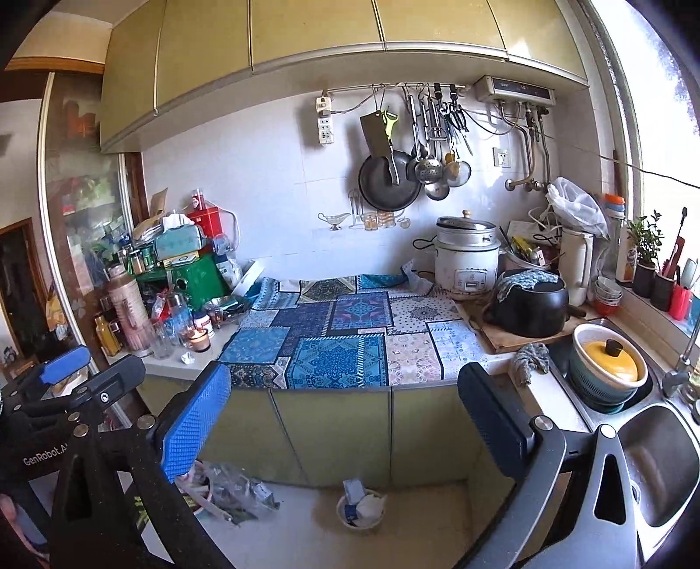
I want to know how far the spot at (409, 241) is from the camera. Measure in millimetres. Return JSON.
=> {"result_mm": 1054}
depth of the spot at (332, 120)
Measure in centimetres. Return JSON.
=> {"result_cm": 88.9}
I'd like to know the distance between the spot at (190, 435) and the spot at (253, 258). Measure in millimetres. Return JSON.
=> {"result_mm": 1130}
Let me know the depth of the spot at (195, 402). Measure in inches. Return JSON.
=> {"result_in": 3.3}
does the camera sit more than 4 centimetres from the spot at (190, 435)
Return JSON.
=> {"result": true}
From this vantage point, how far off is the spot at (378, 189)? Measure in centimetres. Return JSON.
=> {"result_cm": 92.2}
